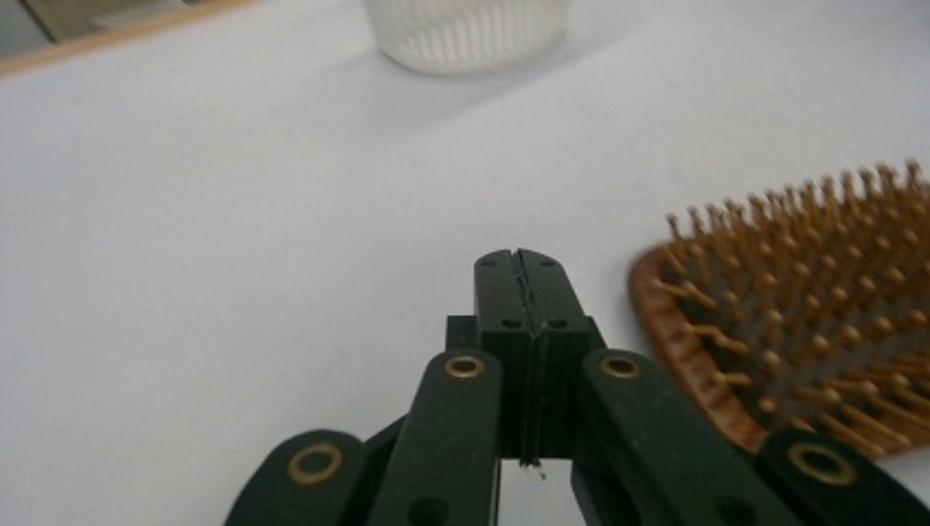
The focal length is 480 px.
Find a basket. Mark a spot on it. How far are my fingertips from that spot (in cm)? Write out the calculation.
Where the fingertips would meet: pixel (506, 294), depth: about 11.4 cm
Basket: pixel (468, 33), depth: about 25.7 cm
Forward = object depth - fingertip depth = 25.7 - 11.4 = 14.3 cm
Right of the fingertips: about -0.8 cm
Down from the fingertips: about -13.2 cm
Straight-line distance = sqrt(forward^2 + right^2 + down^2) = sqrt(14.3^2 + (-0.8)^2 + (-13.2)^2) = 19.5 cm
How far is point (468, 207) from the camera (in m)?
0.204
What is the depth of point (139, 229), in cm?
20.9
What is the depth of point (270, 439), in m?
0.146
